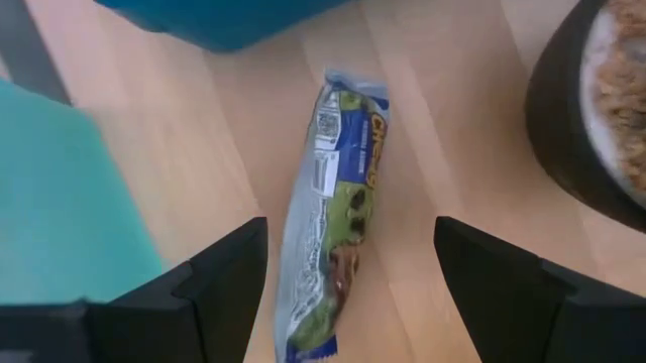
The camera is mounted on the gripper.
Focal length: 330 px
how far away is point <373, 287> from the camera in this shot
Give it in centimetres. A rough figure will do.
16 cm or so.
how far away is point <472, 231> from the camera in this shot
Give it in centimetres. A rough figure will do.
10 cm or so.
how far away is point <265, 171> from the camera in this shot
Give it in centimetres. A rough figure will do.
16 cm or so.
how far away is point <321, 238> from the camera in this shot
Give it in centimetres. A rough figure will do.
13 cm or so.
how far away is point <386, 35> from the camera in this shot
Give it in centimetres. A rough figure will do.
15 cm or so.
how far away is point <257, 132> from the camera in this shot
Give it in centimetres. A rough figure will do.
16 cm or so.
